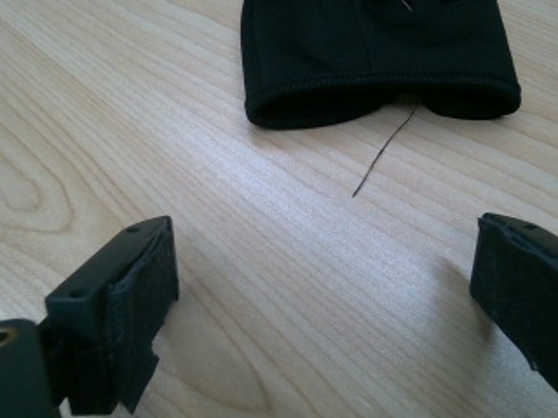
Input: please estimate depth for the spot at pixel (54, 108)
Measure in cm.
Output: 13.6 centimeters.
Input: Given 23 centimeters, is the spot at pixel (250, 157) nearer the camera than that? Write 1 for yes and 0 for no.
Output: 1
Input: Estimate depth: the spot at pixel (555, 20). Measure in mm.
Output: The depth is 156 millimeters.
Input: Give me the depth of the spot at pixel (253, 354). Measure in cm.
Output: Depth: 9.5 centimeters.
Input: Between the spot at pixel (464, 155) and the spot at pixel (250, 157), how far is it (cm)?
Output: roughly 7.1 centimeters
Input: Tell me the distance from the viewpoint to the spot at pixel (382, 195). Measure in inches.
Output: It's roughly 4.6 inches from the lens.
